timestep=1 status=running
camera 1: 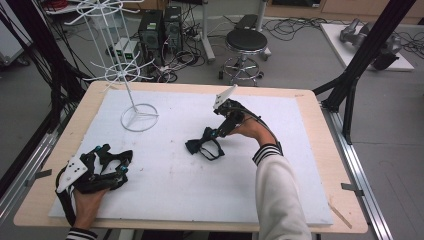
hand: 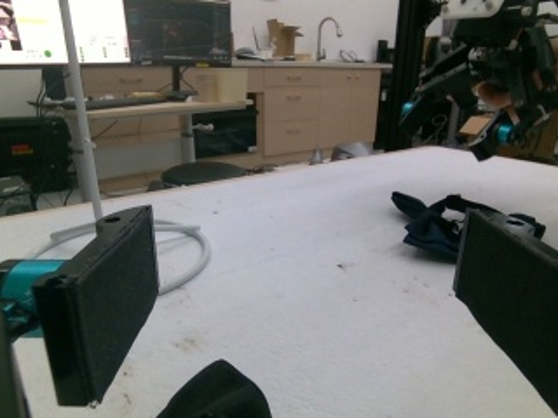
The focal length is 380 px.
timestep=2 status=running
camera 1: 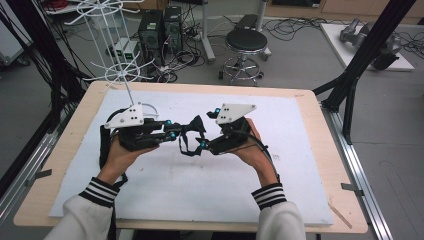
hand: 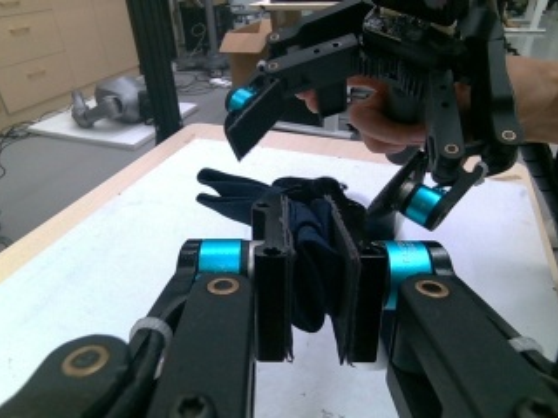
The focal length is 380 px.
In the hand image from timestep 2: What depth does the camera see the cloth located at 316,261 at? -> 9.4 cm
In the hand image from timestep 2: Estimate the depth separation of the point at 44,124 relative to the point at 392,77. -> 223.9 cm
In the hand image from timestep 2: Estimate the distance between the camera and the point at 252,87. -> 19.3 cm
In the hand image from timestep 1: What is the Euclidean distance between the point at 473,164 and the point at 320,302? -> 46.0 cm
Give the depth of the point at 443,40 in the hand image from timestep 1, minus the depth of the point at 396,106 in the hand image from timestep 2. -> 315.0 cm
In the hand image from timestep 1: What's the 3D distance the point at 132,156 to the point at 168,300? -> 177.7 cm
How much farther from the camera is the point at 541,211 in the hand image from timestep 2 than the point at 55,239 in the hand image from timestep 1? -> 15.5 cm
